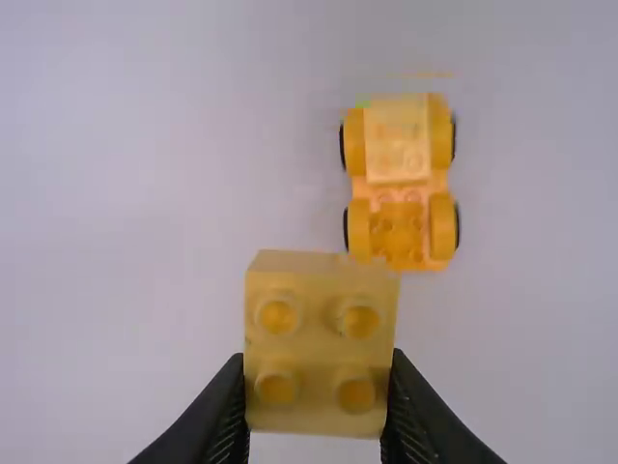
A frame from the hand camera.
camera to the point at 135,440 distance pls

26.3 centimetres

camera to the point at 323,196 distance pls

23.2 centimetres

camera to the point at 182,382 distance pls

25.5 centimetres

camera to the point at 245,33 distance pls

23.8 centimetres

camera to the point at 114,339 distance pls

26.4 centimetres

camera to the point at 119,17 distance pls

25.4 centimetres

